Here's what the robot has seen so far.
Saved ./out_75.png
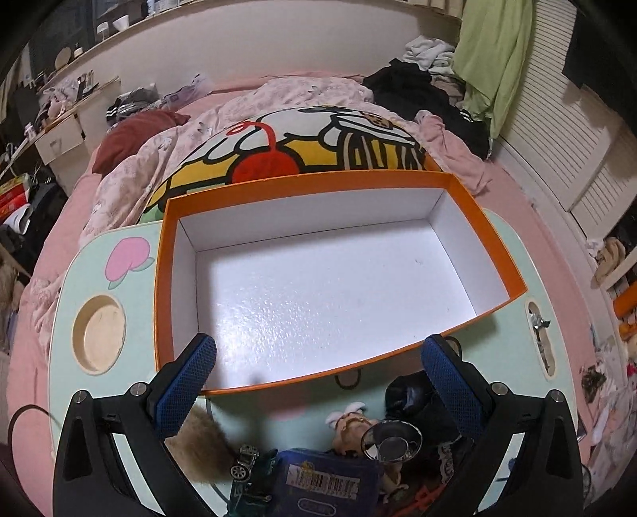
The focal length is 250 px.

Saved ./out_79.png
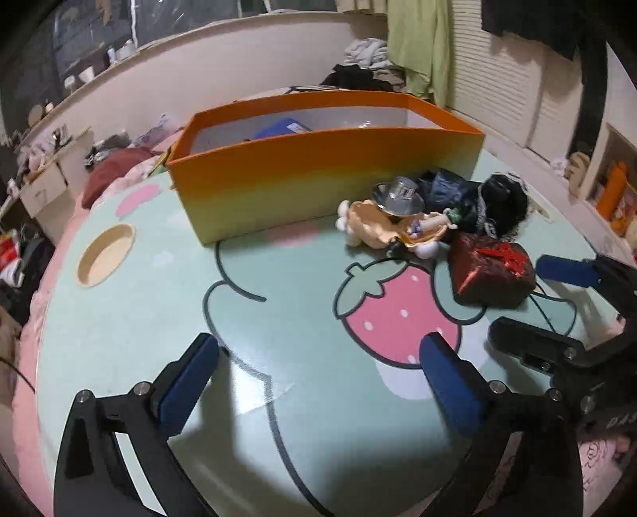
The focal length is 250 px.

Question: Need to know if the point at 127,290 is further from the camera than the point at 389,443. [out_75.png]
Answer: Yes.

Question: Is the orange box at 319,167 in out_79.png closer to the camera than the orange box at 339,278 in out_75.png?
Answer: Yes.

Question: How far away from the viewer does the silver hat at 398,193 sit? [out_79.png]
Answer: 0.137m.

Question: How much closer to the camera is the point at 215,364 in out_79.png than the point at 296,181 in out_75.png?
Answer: 0.063m.

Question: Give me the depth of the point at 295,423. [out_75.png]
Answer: 0.140m.

